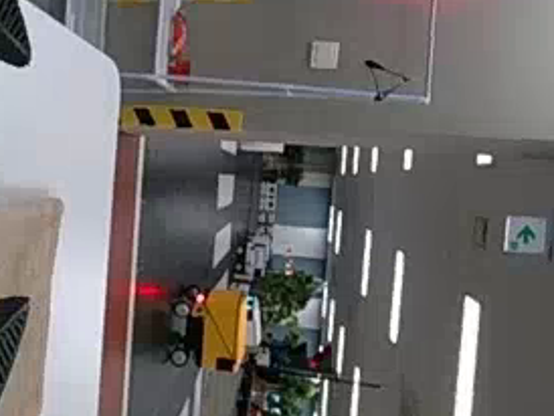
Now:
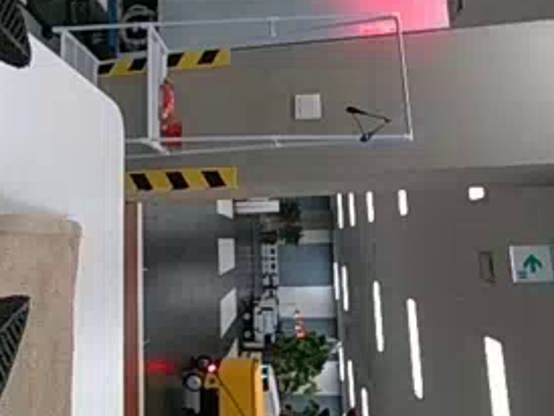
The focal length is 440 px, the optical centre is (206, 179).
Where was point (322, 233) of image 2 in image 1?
[323, 176]
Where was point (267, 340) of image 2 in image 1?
[257, 274]
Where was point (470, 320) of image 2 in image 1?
[454, 279]
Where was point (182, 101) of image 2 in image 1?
[194, 37]
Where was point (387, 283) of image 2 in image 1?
[379, 234]
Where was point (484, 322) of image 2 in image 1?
[468, 283]
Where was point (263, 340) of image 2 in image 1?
[253, 273]
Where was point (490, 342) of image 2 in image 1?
[469, 302]
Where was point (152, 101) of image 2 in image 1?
[162, 35]
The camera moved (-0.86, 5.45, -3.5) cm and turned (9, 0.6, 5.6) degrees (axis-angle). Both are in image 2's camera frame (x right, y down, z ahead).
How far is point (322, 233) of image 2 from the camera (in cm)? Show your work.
In image 1: (323, 176)
Lens distortion: small
With the camera's turn undone = (323, 176) rotated by (-9, -0.6, -5.6) degrees = (322, 234)
Disparity in y = 234 − 233 = 1 px, too small to triangulate
Estimated depth ≈ 1429.7 cm
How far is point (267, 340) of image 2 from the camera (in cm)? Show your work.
In image 1: (257, 274)
Lens distortion: small
With the camera's turn undone = (257, 274) rotated by (-9, -0.6, -5.6) degrees = (268, 344)
Disparity in y = 344 − 340 = 4 px, too small to triangulate
Estimated depth ≈ 925.5 cm
